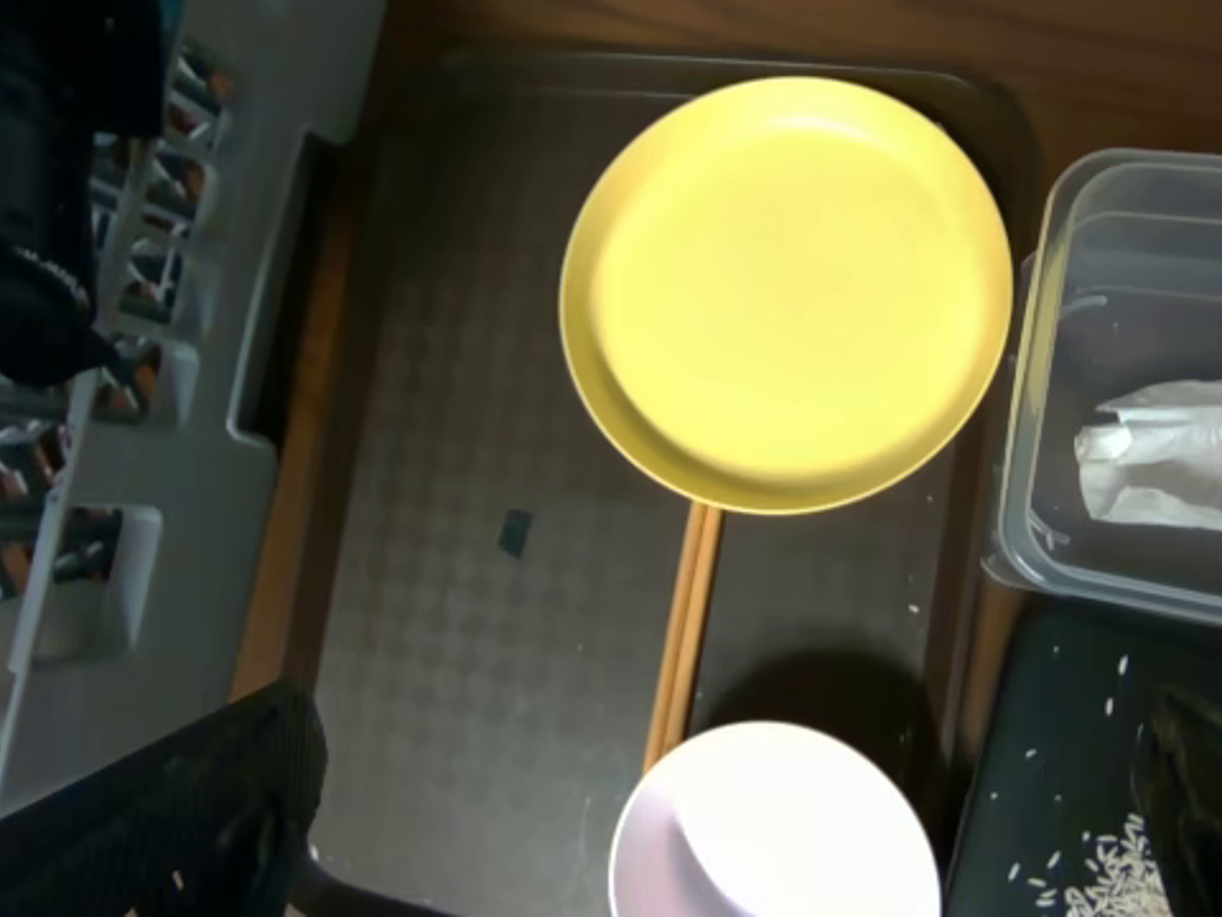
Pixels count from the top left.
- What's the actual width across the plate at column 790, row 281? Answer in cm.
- 18.7 cm
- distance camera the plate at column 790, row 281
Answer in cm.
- 36.0 cm
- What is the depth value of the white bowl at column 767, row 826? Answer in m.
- 0.338 m
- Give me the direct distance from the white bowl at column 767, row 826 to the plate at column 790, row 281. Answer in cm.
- 22.9 cm
